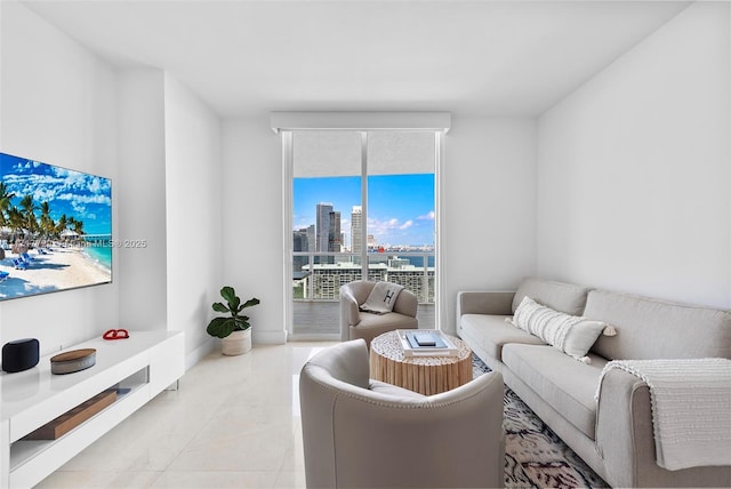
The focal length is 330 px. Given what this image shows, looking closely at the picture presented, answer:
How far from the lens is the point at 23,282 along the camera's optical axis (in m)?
2.01

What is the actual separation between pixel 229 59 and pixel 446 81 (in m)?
1.95

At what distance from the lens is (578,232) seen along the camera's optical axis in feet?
10.8

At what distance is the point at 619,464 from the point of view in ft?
4.76

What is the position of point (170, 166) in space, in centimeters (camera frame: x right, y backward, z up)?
(-175, -296, 70)

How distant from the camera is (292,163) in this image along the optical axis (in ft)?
13.7

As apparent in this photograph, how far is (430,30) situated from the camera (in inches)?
93.5

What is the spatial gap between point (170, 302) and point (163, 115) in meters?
1.63

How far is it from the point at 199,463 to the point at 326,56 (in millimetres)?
2960

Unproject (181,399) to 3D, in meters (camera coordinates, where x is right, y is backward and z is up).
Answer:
(-1.47, -2.63, -1.24)

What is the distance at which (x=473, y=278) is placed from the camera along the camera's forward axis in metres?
4.11

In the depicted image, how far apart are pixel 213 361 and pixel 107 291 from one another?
1.21 metres

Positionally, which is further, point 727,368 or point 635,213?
point 635,213

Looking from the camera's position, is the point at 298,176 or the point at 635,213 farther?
the point at 298,176

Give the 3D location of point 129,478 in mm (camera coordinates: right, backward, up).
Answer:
(-1253, -1749, -1241)

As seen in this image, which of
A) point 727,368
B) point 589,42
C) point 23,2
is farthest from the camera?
point 589,42

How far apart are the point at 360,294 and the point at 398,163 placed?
1.73m

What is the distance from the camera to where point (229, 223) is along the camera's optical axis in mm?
4039

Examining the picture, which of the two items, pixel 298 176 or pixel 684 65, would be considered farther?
pixel 298 176

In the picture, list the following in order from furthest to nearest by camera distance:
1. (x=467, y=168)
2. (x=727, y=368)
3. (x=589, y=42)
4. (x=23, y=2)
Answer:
(x=467, y=168)
(x=589, y=42)
(x=23, y=2)
(x=727, y=368)

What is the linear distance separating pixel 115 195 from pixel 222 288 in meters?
1.50

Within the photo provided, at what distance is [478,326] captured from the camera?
321 cm

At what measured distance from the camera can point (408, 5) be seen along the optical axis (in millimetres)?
2137
